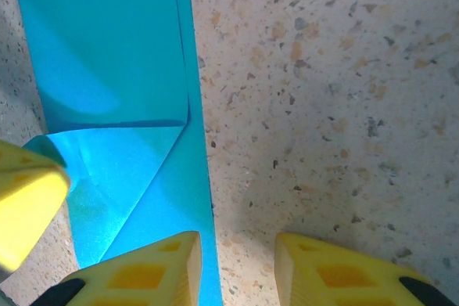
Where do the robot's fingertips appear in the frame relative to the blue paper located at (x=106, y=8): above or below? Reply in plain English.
In the frame, the robot's fingertips are below the blue paper located at (x=106, y=8).
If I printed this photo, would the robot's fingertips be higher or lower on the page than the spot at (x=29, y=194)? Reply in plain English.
The robot's fingertips are lower in the photo.
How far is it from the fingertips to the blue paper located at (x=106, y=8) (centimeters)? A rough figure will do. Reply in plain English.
Straight-line range from the fingertips to the blue paper located at (x=106, y=8): 10 cm.
